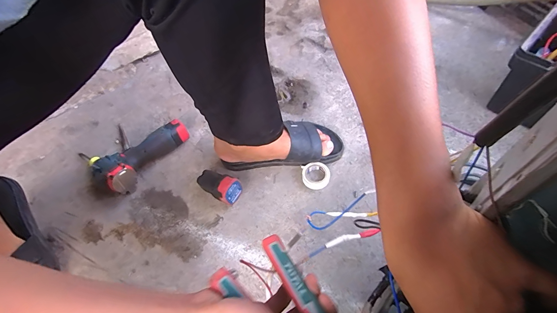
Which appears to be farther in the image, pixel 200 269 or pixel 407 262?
pixel 200 269

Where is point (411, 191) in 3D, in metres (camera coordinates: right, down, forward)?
(0.096, 0.025, 0.212)

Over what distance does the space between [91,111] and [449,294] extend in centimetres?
88.7

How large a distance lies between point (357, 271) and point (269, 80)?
14.54 inches

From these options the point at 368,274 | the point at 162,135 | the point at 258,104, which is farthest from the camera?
the point at 162,135

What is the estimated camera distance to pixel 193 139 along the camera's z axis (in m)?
0.71

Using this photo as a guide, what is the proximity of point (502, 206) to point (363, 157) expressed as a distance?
462mm

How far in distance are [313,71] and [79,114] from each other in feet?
2.12

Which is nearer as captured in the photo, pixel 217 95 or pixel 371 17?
pixel 371 17

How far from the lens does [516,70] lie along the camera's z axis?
2.000 feet

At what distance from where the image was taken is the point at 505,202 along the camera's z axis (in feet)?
0.65

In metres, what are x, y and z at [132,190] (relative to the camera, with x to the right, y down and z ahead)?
(-0.314, 0.072, 0.625)

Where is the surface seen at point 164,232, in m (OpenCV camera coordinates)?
(-0.229, 0.153, 0.587)

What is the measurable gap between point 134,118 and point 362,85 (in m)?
0.70

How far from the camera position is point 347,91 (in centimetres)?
77.4

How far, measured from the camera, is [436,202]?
0.21 meters

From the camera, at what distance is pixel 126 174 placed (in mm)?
604

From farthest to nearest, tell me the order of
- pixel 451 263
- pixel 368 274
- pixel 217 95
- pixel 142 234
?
pixel 142 234 → pixel 368 274 → pixel 217 95 → pixel 451 263

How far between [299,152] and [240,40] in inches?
11.94

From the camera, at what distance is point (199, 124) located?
2.420 feet

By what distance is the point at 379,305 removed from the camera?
34.7cm

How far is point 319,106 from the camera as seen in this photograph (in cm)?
75.0
